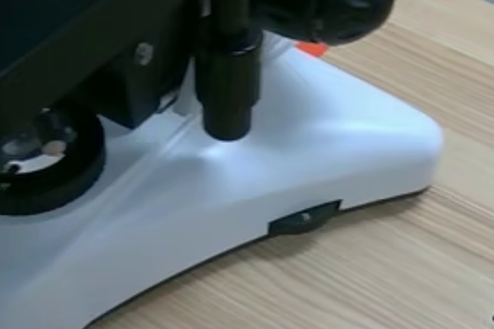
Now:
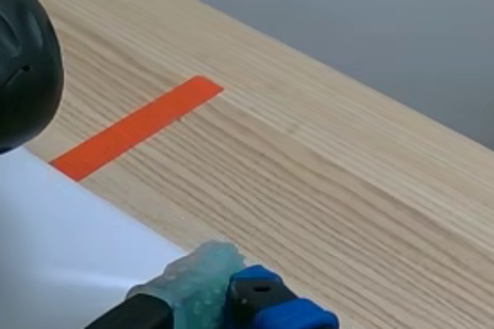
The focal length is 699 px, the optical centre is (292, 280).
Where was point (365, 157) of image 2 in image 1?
[489, 49]
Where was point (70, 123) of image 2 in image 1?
hidden
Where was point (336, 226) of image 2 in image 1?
[483, 98]
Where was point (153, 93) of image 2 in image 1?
hidden
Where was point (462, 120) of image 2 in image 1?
hidden
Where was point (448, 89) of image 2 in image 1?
hidden
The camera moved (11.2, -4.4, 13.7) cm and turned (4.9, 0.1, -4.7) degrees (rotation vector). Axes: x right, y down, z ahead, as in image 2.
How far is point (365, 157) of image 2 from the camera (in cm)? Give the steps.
Same point in image 1: (489, 49)
Lens distortion: small
Corrected for the turn = (489, 49) rotated by (-4.9, -0.1, 4.7) degrees = (499, 130)
Shift in x = 499 - 365 = 134 px
Pixels from centre = 499 - 292 = 207 px
Depth = (focal length * move right - pixels from centre * move ahead) / shift = (699 * 11.2 - 207 * 13.7) / 134 = (7828.8 - 2835.9) / 134 = 4992.9 / 134 = 37.3 cm
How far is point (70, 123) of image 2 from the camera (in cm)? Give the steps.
Same point in image 1: hidden, so can't triangulate
Depth by eye ~ 35.7 cm
